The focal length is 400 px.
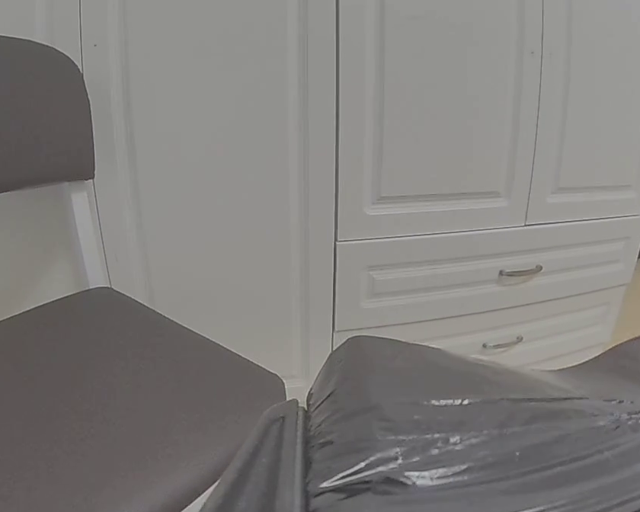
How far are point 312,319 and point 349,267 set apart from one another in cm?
12.3

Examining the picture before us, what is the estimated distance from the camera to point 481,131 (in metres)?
0.66

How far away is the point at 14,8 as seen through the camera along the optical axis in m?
0.43

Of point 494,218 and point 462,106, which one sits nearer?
point 462,106

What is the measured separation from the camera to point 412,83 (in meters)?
0.60

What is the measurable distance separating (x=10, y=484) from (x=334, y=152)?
22.97 inches

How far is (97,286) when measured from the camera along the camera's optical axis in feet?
1.80

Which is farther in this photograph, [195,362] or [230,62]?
[230,62]

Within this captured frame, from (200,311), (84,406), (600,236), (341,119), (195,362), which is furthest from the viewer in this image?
(600,236)

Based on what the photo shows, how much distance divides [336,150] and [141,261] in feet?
1.25

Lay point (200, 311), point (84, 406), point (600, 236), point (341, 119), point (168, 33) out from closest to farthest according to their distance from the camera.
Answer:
point (84, 406) < point (168, 33) < point (341, 119) < point (200, 311) < point (600, 236)

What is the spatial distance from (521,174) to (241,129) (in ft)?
1.75

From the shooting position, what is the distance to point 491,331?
0.84 metres

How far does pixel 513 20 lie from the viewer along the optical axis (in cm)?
58.8

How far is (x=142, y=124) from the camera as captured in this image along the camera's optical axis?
0.55m

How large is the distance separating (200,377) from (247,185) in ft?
1.13

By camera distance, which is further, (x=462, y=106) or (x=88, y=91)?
(x=462, y=106)

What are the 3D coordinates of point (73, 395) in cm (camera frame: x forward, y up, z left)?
(32.2, -13.5, 22.5)

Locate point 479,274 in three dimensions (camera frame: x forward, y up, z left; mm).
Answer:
(771, -42, -320)

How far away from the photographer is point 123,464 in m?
0.26

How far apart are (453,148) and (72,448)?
2.222 feet

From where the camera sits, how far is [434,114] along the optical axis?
63.2cm

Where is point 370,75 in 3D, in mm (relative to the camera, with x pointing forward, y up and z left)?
(587, 286, -83)
